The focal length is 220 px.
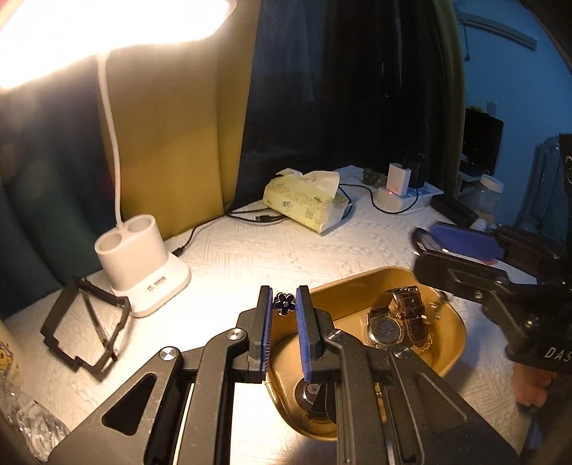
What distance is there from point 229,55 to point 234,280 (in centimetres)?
30.0

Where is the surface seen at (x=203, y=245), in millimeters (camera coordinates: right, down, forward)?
(-120, 19, 314)

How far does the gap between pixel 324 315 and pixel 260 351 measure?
0.037 m

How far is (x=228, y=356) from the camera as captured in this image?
67 millimetres

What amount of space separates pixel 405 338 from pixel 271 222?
0.915 feet

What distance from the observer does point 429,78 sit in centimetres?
60.5

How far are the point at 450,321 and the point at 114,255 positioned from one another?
344 millimetres

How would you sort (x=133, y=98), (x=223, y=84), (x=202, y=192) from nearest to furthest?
(x=133, y=98), (x=223, y=84), (x=202, y=192)

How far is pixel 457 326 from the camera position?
0.132 metres

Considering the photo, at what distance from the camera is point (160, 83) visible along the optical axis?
0.191 metres

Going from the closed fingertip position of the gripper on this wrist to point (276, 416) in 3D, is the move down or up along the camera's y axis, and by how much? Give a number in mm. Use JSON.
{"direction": "down", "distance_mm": 108}

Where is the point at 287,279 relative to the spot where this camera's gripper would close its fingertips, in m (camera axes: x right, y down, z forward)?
(0.005, 0.021, 0.131)

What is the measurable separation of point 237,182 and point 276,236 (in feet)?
0.481

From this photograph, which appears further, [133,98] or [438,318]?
[133,98]

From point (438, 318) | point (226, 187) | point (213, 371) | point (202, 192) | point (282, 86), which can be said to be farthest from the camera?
point (282, 86)

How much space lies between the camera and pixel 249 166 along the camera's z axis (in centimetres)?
40.6

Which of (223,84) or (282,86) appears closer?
(223,84)

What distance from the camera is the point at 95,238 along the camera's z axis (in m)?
0.235

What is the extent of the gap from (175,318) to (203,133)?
241 millimetres

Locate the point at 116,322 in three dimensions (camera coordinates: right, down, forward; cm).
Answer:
(-19.2, 10.3, 18.3)

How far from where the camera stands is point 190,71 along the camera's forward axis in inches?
7.94

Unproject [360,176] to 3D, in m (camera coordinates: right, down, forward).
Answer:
(0.207, -0.153, 0.556)

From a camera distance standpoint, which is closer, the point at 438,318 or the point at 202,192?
the point at 438,318

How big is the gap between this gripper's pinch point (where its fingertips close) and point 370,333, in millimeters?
112

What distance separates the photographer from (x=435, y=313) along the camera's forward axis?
6.36 inches

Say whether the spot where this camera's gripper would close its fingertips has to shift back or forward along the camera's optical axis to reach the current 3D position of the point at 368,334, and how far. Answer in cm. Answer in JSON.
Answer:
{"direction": "forward", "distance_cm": 5.0}

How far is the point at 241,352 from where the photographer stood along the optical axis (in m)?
0.073
